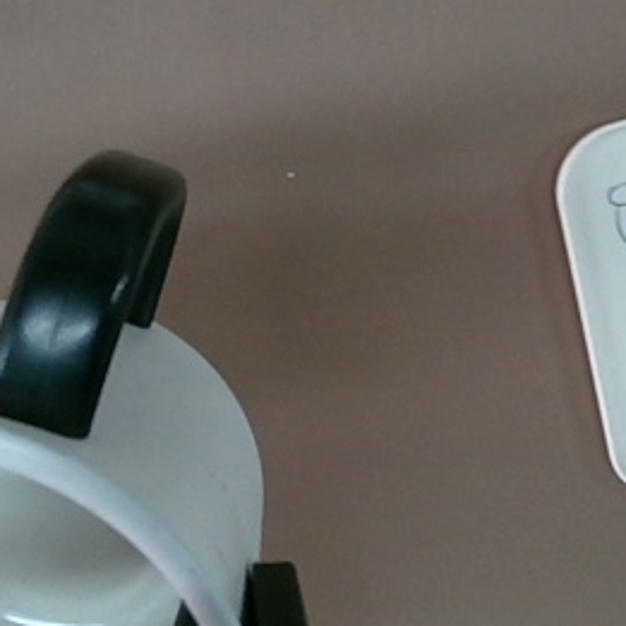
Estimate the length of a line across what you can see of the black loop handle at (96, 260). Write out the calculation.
Actual size ≈ 4.1 cm
Endpoints: (39, 428), (133, 156)
Apparent size = √((133 − 39)² + (428 − 156)²) = 288 px
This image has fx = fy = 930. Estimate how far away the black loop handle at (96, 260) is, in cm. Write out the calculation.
Distance = focal length × actual size ÷ apparent size = 930 × 4.1 ÷ 288 = 13.2 cm
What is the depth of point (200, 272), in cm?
47.9
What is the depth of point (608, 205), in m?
0.486
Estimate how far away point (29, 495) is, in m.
0.204
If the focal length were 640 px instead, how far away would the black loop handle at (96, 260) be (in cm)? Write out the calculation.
Distance = focal length × actual size ÷ apparent size = 640 × 4.1 ÷ 288 = 9.1 cm
